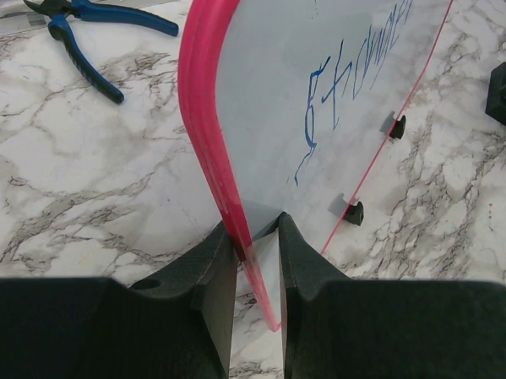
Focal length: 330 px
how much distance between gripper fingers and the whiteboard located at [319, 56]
about 77 millimetres

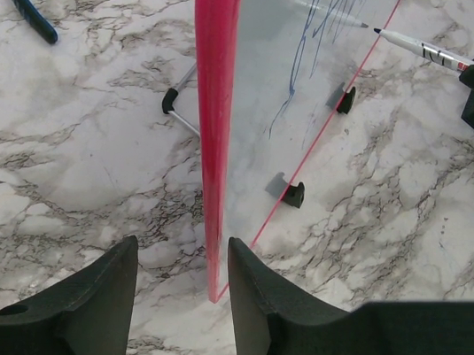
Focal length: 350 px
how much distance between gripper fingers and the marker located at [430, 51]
about 251 millimetres

